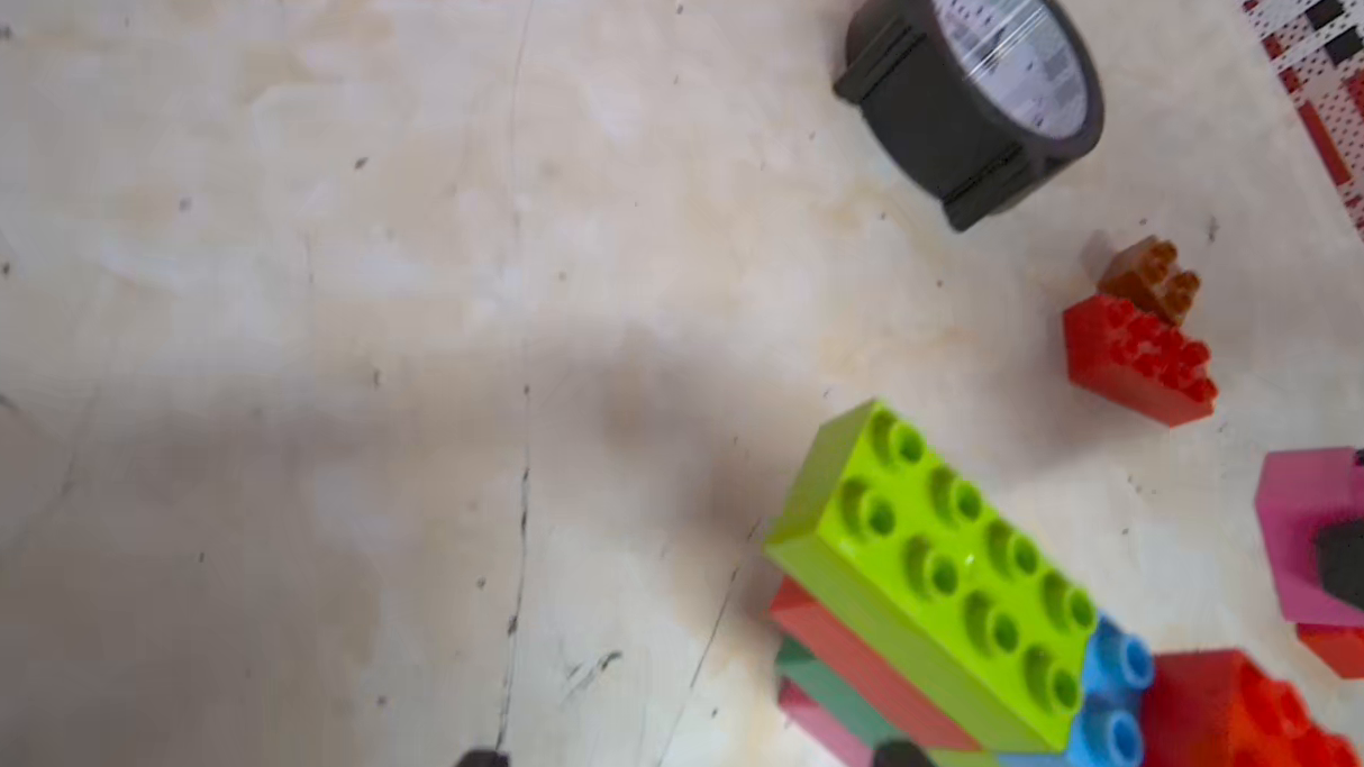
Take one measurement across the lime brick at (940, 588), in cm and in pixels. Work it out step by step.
Real size: about 3.6 cm
Endpoints: (881, 655), (1003, 519)
Size in the image = sqrt((1003 - 881)^2 + (655 - 519)^2) = 183 px
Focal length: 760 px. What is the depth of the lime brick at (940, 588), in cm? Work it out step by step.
Distance from the camera = focal length * real size / size in the image = 760 * 3.6 / 183 = 15.0 cm
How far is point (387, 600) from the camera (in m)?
0.167
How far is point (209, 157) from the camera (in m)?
0.181
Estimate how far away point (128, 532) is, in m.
0.150
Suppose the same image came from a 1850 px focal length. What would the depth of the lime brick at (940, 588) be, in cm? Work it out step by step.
Distance from the camera = focal length * real size / size in the image = 1850 * 3.6 / 183 = 36.4 cm
